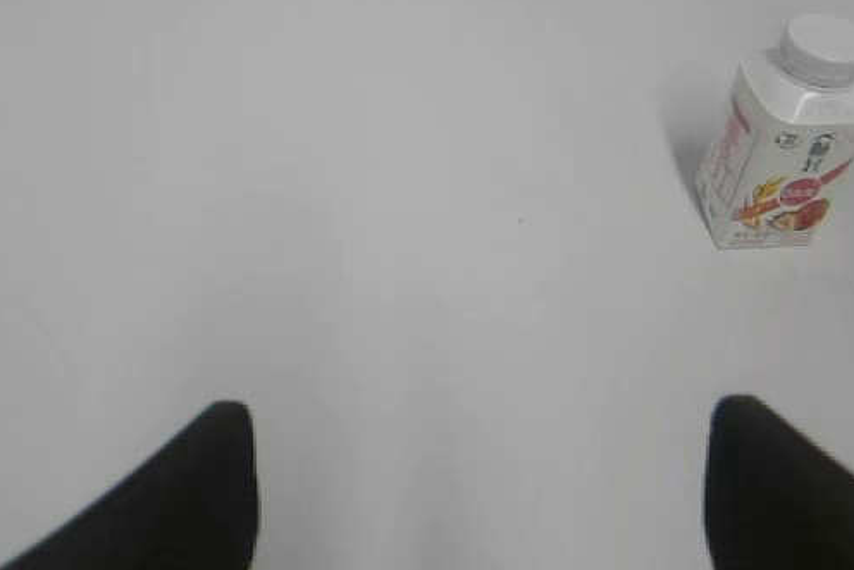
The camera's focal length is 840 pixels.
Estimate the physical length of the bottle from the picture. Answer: 4.9 inches
